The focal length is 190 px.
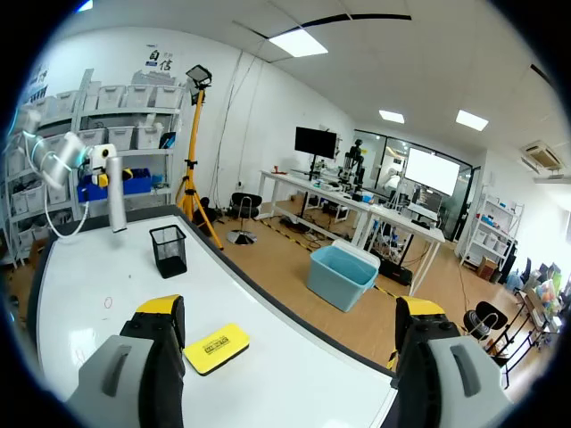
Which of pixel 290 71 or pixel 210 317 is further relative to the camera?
pixel 290 71

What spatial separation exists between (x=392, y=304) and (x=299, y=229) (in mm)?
1679

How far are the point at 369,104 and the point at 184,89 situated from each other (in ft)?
12.698

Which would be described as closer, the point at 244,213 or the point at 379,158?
the point at 244,213

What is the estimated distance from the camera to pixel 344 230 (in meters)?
3.117

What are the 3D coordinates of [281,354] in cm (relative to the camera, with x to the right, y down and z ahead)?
(-1.5, 23.5, 26.3)

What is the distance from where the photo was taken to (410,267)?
2252 mm

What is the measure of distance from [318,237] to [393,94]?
3032mm

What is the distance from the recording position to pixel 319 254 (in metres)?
1.575

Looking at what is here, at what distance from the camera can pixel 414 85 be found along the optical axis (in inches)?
75.56

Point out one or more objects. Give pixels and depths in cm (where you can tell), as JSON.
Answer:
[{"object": "black mesh holder", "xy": [169, 250]}, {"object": "yellow eraser", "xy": [216, 347], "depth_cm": 22.4}]

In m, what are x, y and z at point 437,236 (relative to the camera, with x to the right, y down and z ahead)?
(1.319, 0.164, 1.298)

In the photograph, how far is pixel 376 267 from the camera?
1.515 metres

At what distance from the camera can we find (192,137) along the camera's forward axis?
1608 millimetres

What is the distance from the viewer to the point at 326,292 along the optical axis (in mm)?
1454

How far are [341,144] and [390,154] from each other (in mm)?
1543

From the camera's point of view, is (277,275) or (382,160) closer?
(277,275)

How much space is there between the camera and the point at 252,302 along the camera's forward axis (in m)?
0.370
